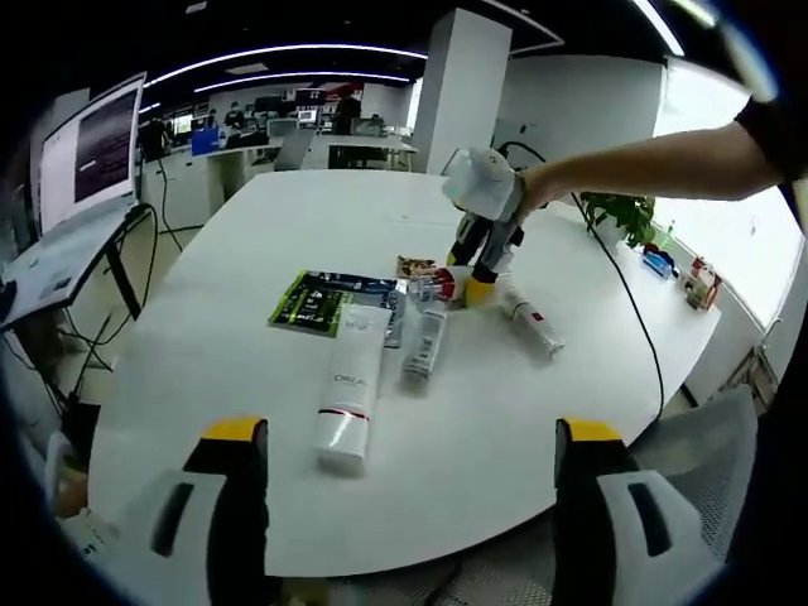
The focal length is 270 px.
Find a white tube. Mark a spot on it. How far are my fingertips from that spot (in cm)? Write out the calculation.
Where the fingertips would meet: at (403, 405), depth: about 12.4 cm
White tube: at (344, 417), depth: about 18.6 cm
Forward = object depth - fingertip depth = 18.6 - 12.4 = 6.2 cm
Right of the fingertips: about -4.7 cm
Down from the fingertips: about 3.7 cm
Distance = sqrt(forward^2 + right^2 + down^2) = sqrt(6.2^2 + (-4.7)^2 + 3.7^2) = 8.6 cm
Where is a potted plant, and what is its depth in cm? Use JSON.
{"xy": [621, 217], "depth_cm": 70.3}
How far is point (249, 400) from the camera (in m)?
0.20
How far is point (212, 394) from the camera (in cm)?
19.8
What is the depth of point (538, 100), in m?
2.36
